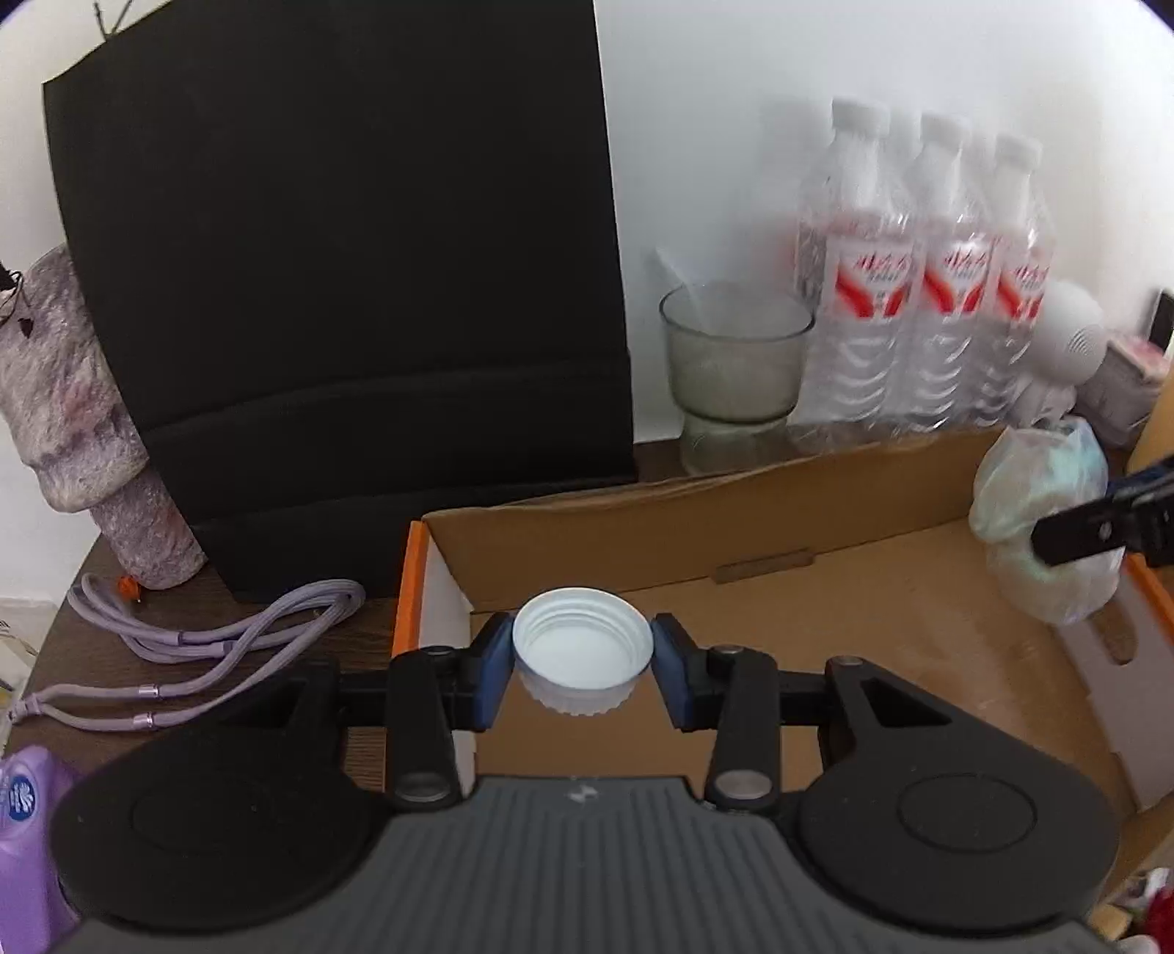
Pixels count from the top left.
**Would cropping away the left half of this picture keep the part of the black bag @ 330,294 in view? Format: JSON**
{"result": "no"}

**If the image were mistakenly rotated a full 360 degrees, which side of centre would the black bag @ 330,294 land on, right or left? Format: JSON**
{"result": "left"}

